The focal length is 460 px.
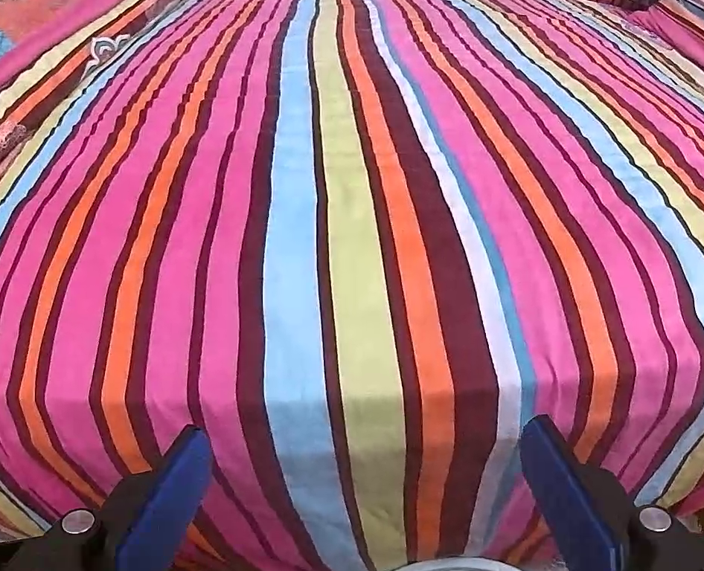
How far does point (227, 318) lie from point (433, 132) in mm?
227

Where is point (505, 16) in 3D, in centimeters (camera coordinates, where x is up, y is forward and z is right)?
(45.5, 64.1, 25.2)

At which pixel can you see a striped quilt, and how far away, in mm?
(365, 187), 306 mm

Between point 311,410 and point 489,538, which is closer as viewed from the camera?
point 311,410

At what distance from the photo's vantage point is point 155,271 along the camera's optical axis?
266 mm

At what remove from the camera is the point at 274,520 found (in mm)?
267

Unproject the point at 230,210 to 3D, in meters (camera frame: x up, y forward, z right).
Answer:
(0.051, 0.297, -0.081)

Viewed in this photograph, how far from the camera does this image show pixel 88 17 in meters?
0.56

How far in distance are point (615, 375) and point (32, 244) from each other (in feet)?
1.33

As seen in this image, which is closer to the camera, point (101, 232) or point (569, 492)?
point (569, 492)

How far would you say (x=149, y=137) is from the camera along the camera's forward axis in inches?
14.92

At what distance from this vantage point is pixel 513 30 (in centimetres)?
58.0

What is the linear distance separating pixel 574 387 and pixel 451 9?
2.248ft

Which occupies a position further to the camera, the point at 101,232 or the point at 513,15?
the point at 513,15

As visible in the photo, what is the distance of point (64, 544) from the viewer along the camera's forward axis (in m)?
0.06

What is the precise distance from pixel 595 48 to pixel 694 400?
0.58 m

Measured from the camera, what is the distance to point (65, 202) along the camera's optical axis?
32.2cm

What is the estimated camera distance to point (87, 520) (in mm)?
69
